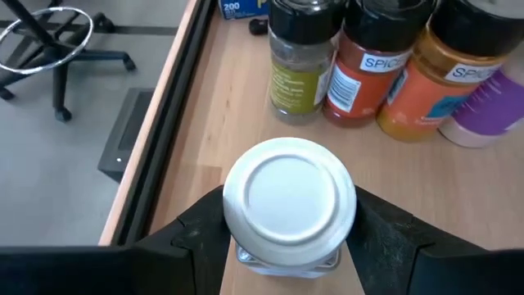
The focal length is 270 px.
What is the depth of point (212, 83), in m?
0.306
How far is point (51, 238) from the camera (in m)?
1.019
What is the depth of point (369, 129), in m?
0.219
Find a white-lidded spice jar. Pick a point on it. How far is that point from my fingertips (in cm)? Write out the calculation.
Where the fingertips would meet: at (288, 196), depth ~ 11.0 cm
White-lidded spice jar: at (288, 201), depth ~ 8.3 cm
Forward = object depth - fingertip depth = 8.3 - 11.0 = -2.7 cm
Right of the fingertips ~ -0.2 cm
Down from the fingertips ~ -0.3 cm
Distance = sqrt(forward**2 + right**2 + down**2) = sqrt((-2.7)**2 + (-0.2)**2 + (-0.3)**2) = 2.7 cm
